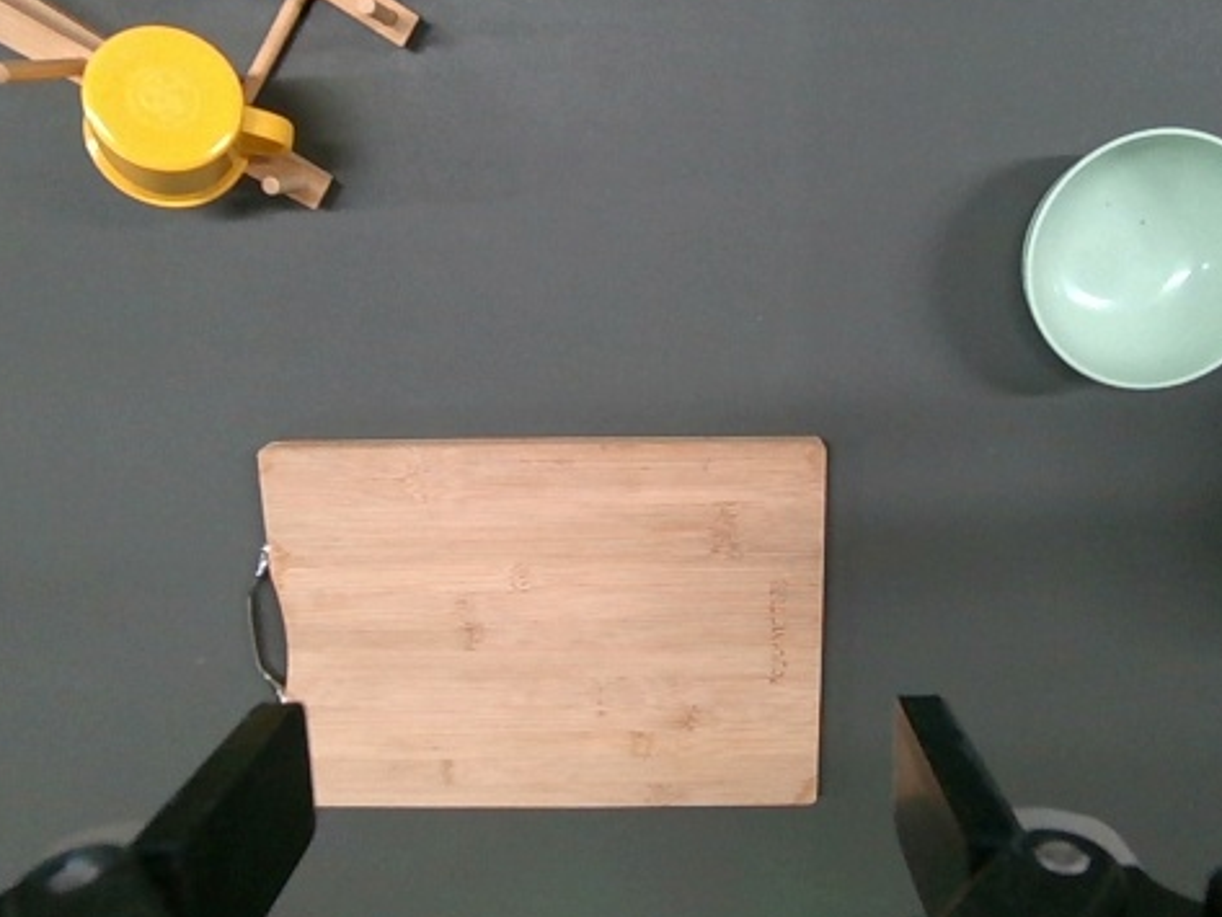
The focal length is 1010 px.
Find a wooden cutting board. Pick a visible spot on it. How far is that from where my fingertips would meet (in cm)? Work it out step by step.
Where the fingertips would meet: at (606, 764), depth ≈ 16.4 cm
Wooden cutting board: at (533, 621), depth ≈ 60.4 cm
Ahead = object depth − fingertip depth = 60.4 − 16.4 = 44.0 cm
Right of the fingertips ≈ -7.1 cm
Down from the fingertips ≈ 8.0 cm
Total distance = √(ahead² + right² + down²) = √(44.0² + (-7.1)² + 8.0²) = 45.3 cm
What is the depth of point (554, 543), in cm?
59.2
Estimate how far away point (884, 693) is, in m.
0.626
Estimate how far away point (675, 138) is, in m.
0.553
